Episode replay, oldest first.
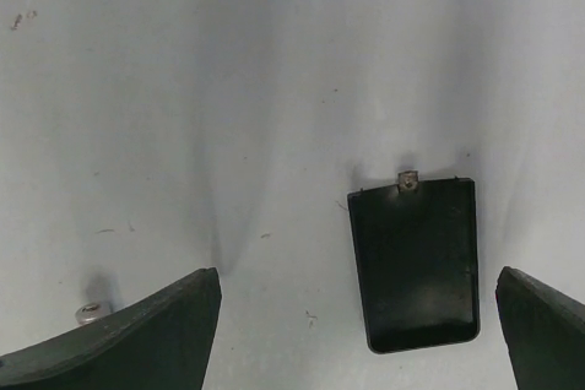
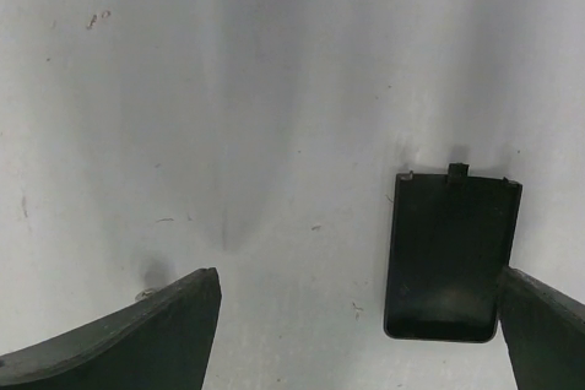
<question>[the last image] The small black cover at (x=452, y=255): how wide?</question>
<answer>1.6 inches</answer>
